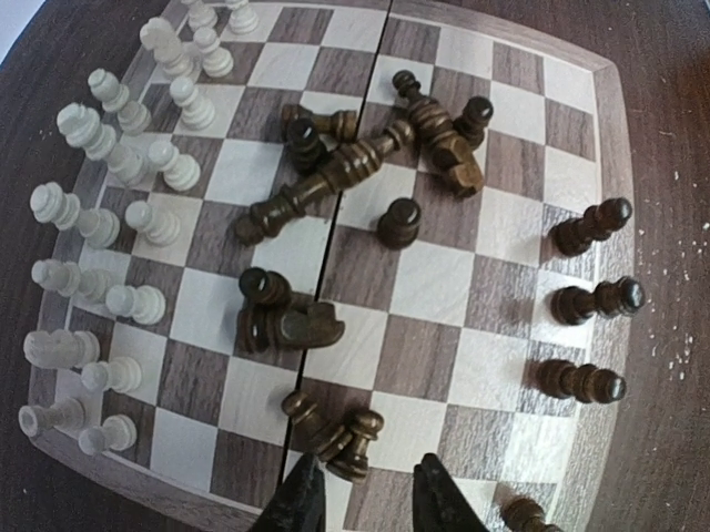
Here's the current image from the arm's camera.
- For the spot at pixel (455,44) and the spot at pixel (252,221), whose distance to the camera is larger?
- In terms of distance to the camera, between the spot at pixel (455,44) and the spot at pixel (252,221) the larger belongs to the spot at pixel (455,44).
- Say how far the spot at pixel (507,178) is from the spot at pixel (109,423).
- The vector from the spot at pixel (507,178) to the spot at pixel (109,423) has a length of 8 inches.
- Quick one: depth of the spot at pixel (387,323)?
- The spot at pixel (387,323) lies at roughly 6 inches from the camera.
- How far is the spot at pixel (146,377) from me, looking through this camera?
- The distance from the camera to the spot at pixel (146,377) is 5 inches.
- Between the spot at pixel (387,323) and the spot at pixel (186,185), what's the distance?
- Straight-line distance, the spot at pixel (387,323) to the spot at pixel (186,185): 4 inches.
- Let me check the distance from the spot at pixel (455,44) to the spot at pixel (252,221).
- Straight-line distance, the spot at pixel (455,44) to the spot at pixel (252,221): 5 inches.
- What distance is the spot at pixel (186,185) from the camera at?
- The photo places the spot at pixel (186,185) at a depth of 6 inches.
